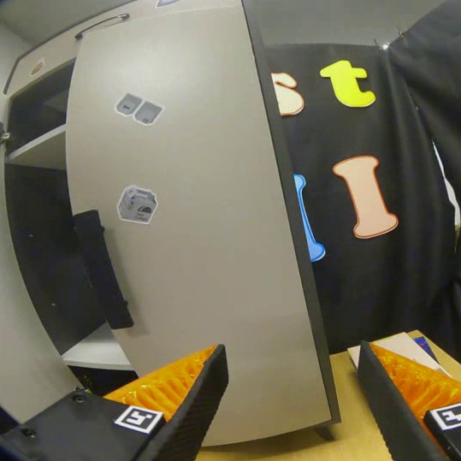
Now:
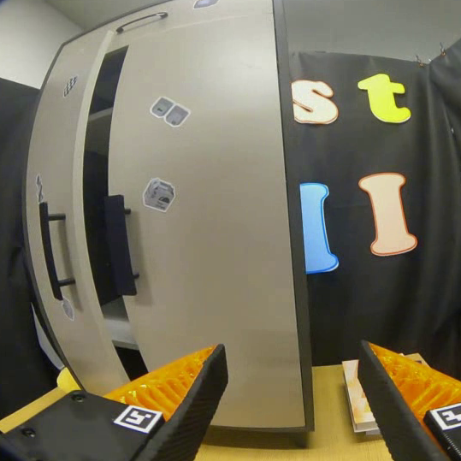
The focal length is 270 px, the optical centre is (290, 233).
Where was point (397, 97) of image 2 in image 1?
[360, 81]
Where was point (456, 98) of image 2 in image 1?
[418, 78]
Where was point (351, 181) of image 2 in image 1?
[325, 168]
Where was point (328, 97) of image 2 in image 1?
[292, 87]
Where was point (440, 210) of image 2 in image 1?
[416, 188]
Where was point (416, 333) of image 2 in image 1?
[410, 311]
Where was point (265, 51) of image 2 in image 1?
[239, 42]
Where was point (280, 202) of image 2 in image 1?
[275, 196]
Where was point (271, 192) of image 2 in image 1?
[264, 187]
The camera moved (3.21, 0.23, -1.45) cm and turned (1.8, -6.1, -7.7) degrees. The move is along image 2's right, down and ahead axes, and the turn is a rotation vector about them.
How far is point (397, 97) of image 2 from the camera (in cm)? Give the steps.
In image 1: (360, 81)
Lens distortion: too large to triangulate
Depth ≈ 89.7 cm
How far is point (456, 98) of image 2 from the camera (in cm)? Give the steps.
In image 1: (418, 78)
Lens distortion: too large to triangulate
Depth ≈ 74.7 cm
